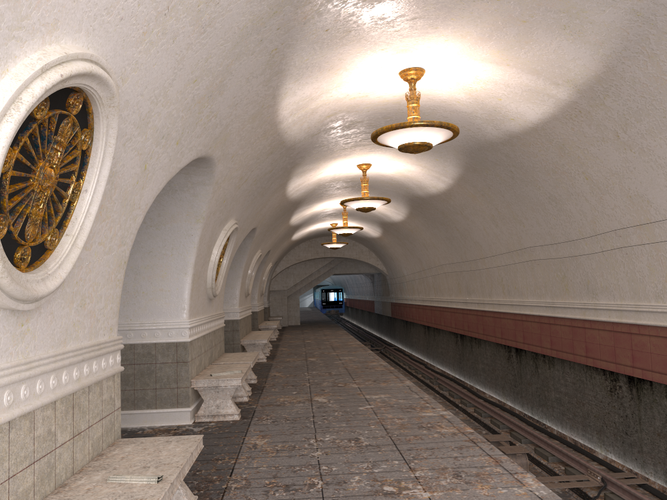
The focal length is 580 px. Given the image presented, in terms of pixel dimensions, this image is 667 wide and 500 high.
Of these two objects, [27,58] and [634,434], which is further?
[634,434]

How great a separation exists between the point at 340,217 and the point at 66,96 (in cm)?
1646

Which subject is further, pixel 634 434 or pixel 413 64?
pixel 634 434

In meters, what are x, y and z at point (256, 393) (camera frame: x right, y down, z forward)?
(-1.17, 2.20, 8.83)

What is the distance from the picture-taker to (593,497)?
690 centimetres

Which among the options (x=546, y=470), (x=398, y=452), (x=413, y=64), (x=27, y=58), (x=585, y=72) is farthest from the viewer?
(x=546, y=470)

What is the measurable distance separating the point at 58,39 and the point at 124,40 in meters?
0.54

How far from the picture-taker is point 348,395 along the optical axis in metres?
8.39

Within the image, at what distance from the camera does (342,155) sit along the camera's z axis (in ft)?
34.0

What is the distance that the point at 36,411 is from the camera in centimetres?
289

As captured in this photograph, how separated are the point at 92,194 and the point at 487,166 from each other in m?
7.38

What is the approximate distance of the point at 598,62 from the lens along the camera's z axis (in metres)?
5.50

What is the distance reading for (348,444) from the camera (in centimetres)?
568

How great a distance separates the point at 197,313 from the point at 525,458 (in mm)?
4969

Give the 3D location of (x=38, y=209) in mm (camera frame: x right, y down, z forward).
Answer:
(-1375, -190, 2695)

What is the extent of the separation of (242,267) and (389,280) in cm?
1409

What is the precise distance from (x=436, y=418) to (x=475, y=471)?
195 centimetres

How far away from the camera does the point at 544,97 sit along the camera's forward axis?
6.58m

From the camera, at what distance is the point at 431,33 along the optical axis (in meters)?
5.69

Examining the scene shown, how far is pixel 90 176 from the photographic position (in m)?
3.14

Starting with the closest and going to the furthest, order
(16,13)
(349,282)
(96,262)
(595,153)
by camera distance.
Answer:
1. (16,13)
2. (96,262)
3. (595,153)
4. (349,282)

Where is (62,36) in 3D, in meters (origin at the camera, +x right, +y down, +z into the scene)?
(-1.13, -0.89, 2.42)

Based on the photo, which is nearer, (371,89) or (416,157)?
(371,89)
